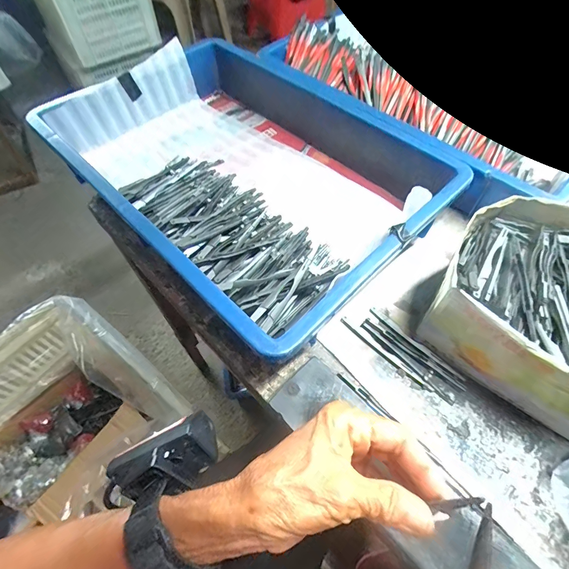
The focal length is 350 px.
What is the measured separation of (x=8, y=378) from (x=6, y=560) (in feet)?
1.837

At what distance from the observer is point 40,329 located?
0.672 meters

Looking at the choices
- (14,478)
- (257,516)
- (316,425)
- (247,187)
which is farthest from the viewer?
(14,478)

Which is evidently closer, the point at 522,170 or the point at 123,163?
the point at 522,170

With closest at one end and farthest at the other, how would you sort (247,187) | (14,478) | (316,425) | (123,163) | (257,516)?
(257,516), (316,425), (247,187), (123,163), (14,478)

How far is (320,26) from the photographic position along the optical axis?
1.711 ft

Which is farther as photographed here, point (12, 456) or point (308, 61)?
point (12, 456)

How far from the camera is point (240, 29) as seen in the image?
1799 millimetres

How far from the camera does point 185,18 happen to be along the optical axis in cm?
154.5

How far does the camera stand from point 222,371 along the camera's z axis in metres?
0.906

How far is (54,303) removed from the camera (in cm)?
66.6

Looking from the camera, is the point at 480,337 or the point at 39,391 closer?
the point at 480,337

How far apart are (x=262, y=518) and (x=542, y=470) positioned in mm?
238

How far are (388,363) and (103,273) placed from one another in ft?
3.306

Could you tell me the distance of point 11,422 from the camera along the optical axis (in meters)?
0.705

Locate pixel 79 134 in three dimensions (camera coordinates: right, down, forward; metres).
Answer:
(-0.262, -0.191, 0.453)

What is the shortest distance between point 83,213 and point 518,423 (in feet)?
4.121

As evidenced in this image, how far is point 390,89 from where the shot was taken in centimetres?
43.9

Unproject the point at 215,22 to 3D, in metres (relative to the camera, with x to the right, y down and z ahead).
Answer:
(-0.322, -1.224, 1.658)

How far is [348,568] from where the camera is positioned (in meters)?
0.416

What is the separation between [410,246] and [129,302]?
888 mm

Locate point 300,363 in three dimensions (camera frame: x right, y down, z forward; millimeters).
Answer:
(15, 73, 329)

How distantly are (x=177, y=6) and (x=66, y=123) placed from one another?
1.440 m
